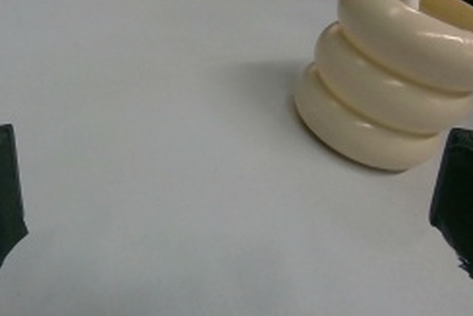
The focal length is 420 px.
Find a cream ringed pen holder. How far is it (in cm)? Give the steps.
Location: (398, 70)
Edges: (320, 36), (469, 111)
Apparent span = sqrt((469 - 320)^2 + (111 - 36)^2) = 167 px
True span: about 9.9 cm
Depth = focal length * true span / apparent span = 420 * 9.9 / 167 = 24.9 cm
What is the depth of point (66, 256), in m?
0.172
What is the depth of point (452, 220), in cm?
8.0
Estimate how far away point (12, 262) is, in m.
0.164
